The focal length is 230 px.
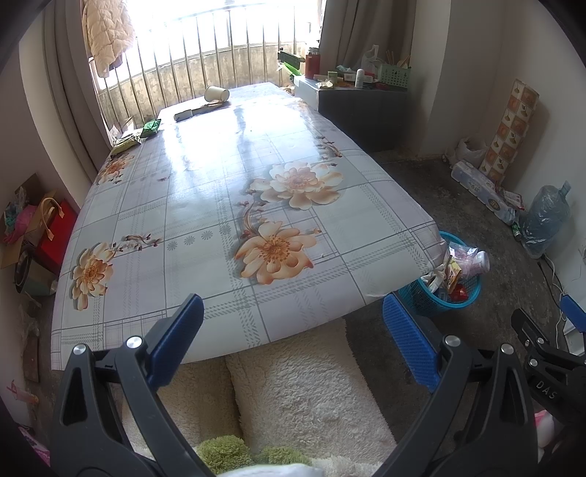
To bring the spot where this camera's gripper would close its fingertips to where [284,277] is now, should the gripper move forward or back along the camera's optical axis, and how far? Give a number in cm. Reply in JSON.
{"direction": "forward", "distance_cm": 10.1}

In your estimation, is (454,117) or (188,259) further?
(454,117)

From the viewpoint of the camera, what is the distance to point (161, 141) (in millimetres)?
458

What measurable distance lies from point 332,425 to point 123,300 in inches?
10.41

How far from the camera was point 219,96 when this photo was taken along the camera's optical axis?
70.6 centimetres

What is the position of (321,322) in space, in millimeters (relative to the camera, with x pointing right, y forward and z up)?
(26, 202, -84)

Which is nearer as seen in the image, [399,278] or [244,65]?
[399,278]

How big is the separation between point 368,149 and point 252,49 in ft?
5.061

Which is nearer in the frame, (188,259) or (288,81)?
(188,259)

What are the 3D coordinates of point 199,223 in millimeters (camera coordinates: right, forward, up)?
(-127, 281, 14)

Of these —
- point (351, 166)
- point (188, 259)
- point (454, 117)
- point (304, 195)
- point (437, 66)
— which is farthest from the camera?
point (454, 117)

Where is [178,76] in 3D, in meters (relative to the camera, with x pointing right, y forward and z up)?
(-1.113, 1.561, 1.507)

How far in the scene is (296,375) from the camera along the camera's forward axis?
18.1cm

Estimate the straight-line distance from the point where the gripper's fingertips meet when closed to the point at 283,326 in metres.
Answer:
0.086

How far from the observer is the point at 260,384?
0.180 metres

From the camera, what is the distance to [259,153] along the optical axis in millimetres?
382

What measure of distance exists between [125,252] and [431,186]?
133.0 centimetres

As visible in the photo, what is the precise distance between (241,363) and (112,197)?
1.271 feet

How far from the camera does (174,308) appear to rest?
206 millimetres

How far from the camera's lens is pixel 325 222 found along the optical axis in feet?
0.905

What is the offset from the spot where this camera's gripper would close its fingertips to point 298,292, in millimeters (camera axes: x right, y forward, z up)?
(4, 89, -24)

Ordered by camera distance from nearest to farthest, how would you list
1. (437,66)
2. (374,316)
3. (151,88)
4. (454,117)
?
(374,316)
(437,66)
(454,117)
(151,88)

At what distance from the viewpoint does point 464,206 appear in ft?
3.199

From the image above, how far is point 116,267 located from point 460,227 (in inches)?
48.94

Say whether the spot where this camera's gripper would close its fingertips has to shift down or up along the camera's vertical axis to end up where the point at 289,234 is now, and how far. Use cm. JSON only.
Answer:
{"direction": "up", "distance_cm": 3.4}

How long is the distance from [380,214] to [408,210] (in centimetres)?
4.9

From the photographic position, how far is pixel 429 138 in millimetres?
1130
